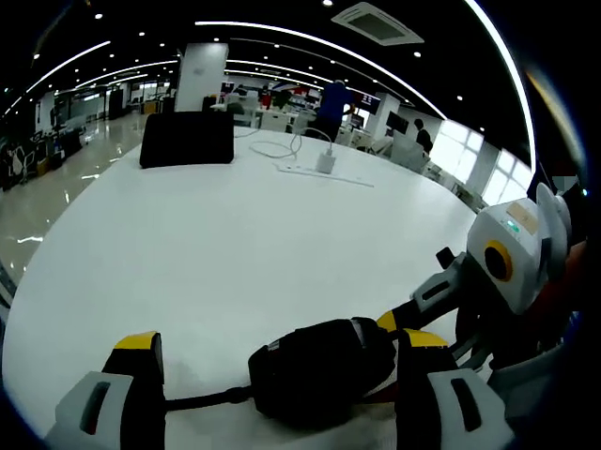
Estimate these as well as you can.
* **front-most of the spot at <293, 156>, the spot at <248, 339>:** spot at <248, 339>
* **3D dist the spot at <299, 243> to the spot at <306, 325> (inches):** 4.7
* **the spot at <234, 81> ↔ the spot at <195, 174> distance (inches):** 252.2
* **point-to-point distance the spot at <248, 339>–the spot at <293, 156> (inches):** 22.4
